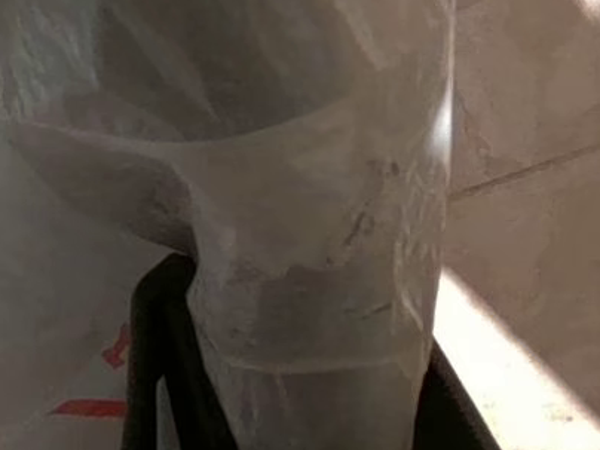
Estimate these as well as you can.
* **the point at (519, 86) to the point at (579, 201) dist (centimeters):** 6
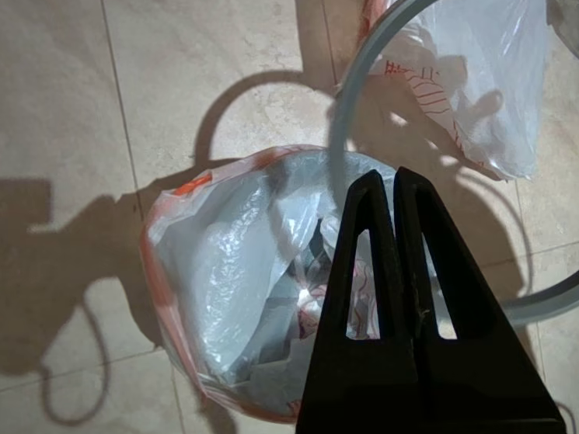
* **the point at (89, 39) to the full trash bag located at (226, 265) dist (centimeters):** 42
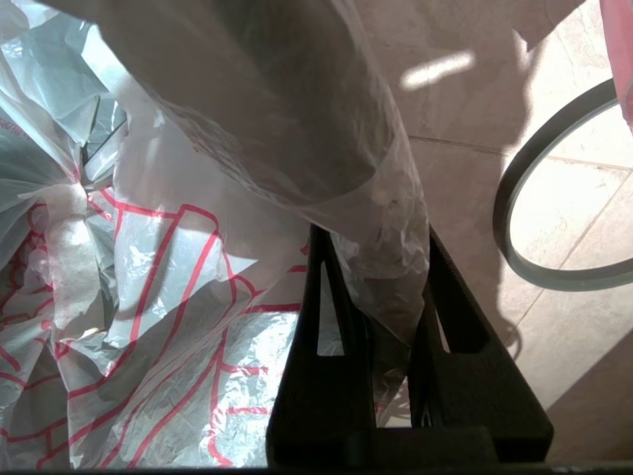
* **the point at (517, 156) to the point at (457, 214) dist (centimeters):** 8
